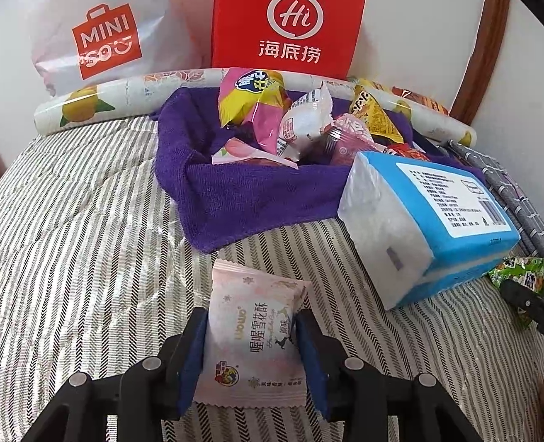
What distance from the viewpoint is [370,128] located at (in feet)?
0.884

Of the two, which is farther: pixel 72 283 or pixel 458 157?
pixel 458 157

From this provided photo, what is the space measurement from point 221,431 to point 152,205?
6.06 inches

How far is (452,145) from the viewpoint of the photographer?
1.168 feet

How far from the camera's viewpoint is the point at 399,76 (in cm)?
49.4

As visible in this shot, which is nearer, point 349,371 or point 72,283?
point 349,371

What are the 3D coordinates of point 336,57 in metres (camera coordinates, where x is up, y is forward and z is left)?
(0.269, 0.345, -0.109)

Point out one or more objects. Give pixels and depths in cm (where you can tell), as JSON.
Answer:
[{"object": "purple towel basket", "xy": [240, 195], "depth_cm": 15.2}, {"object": "red logo", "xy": [103, 37]}]

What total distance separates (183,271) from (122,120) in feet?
0.891

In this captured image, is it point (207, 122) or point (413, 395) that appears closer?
point (413, 395)

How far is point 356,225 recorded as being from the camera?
0.167 m

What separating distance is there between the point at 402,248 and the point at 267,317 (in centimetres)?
8.0

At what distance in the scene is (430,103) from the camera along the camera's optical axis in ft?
1.634

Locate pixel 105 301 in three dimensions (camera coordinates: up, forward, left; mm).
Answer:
(-42, 113, 91)

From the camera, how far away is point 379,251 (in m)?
0.144

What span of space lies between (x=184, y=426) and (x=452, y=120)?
25.65 inches

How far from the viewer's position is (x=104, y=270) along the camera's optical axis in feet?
0.416

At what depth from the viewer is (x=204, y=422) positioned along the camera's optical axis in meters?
0.081
